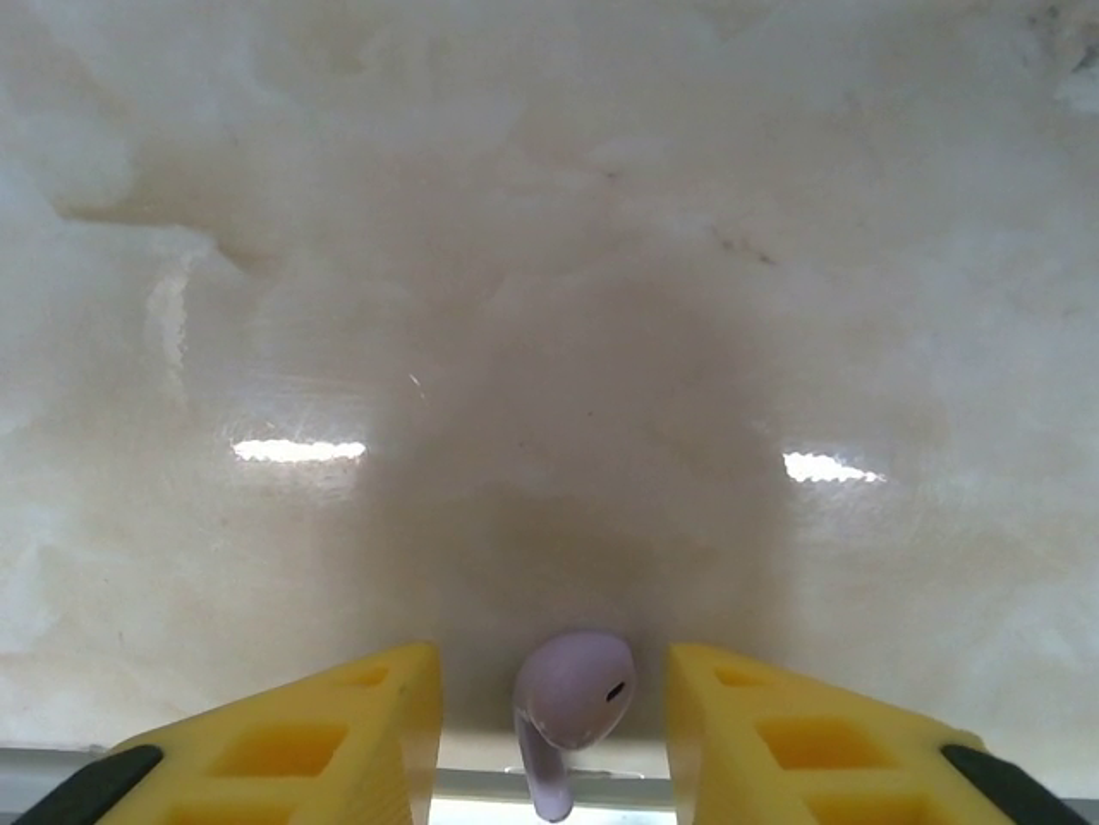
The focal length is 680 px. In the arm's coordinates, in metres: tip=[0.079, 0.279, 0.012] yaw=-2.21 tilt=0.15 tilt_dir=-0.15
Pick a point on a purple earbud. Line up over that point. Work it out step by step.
Purple earbud: at (574, 686)
Where the gripper would land: (554, 675)
Gap right in the picture ≈ 0.003 m
Gap up in the picture ≈ 0.000 m
Picture right, in the arm's axes = (cos(yaw), sin(yaw)) = (cos(-2.21), sin(-2.21)) = (-0.597, -0.803)
Picture up, in the arm's axes = (-sin(yaw), cos(yaw)) = (0.803, -0.597)
Move = gap right × picture right + gap up × picture up = 0.003 × (-0.597, -0.803) + 0.000 × (0.803, -0.597) = (-0.002, -0.002) m
Goal = tip + move = (0.079, 0.279) + (-0.002, -0.002) = (0.077, 0.277) m
Length of the move = √((-0.002)² + (-0.002)²) = 0.003 m
Lined up already (within 0.02 m)? 0.003 < 0.02, so yes
